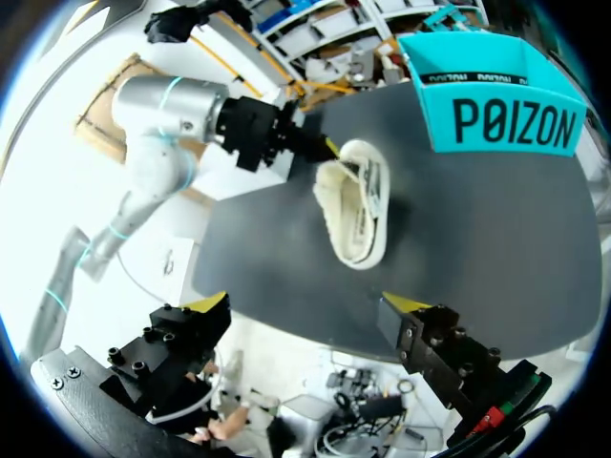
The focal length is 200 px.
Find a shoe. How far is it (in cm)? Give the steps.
Location: (355, 216)
Endpoints: (319, 204), (388, 204)
Apparent size = 388 − 319 = 69 px
Actual size ≈ 11.7 cm
Distance = focal length × actual size / apparent size = 200 × 11.7 / 69 = 33.9 cm
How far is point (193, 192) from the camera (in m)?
1.335
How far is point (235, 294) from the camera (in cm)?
49.3
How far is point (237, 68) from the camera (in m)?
1.640
